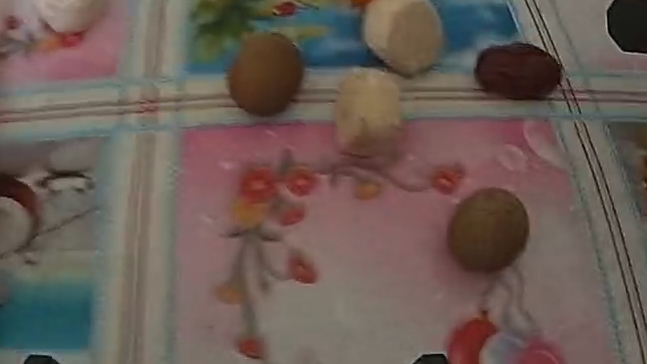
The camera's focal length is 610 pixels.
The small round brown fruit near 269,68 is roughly 0.022 meters across.
